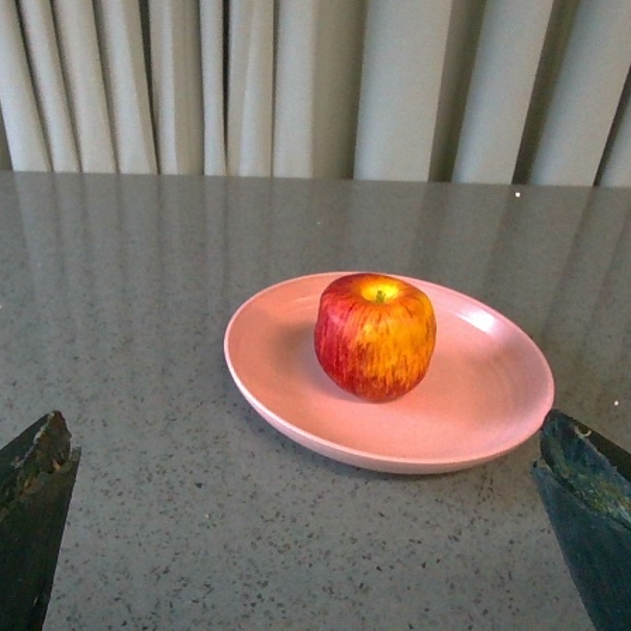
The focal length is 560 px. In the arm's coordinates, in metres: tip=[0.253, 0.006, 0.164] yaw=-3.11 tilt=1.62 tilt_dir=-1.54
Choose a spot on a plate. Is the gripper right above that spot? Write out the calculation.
Plate: at (485, 397)
Going straight down, the gripper lands: below the picture
Error right in the picture ≈ 0.139 m
Error up in the picture ≈ 0.186 m
Picture right, in the arm's axes = (cos(yaw), sin(yaw)) = (cos(-3.11), sin(-3.11)) = (-1.000, -0.032)
Picture up, in the arm's axes = (-sin(yaw), cos(yaw)) = (0.032, -1.000)
Move = error right * picture right + error up * picture up = 0.139 * (-1.000, -0.032) + 0.186 * (0.032, -1.000) = (-0.133, -0.190) m
Target = tip + move = (0.253, 0.006) + (-0.133, -0.190) = (0.120, -0.184) m
Distance to move = sqrt((-0.133)^2 + (-0.190)^2) = 0.232 m
Lined up (within 0.02 m)? 0.232 >= 0.02, so no
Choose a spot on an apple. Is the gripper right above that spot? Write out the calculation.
Apple: at (375, 331)
Going straight down, the gripper lands: below the picture
Error right in the picture ≈ 0.065 m
Error up in the picture ≈ 0.174 m
Picture right, in the arm's axes = (cos(yaw), sin(yaw)) = (cos(-3.11), sin(-3.11)) = (-1.000, -0.032)
Picture up, in the arm's axes = (-sin(yaw), cos(yaw)) = (0.032, -1.000)
Move = error right * picture right + error up * picture up = 0.065 * (-1.000, -0.032) + 0.174 * (0.032, -1.000) = (-0.059, -0.176) m
Target = tip + move = (0.253, 0.006) + (-0.059, -0.176) = (0.194, -0.170) m
Distance to move = sqrt((-0.059)^2 + (-0.176)^2) = 0.186 m
Lined up (within 0.02 m)? 0.186 >= 0.02, so no
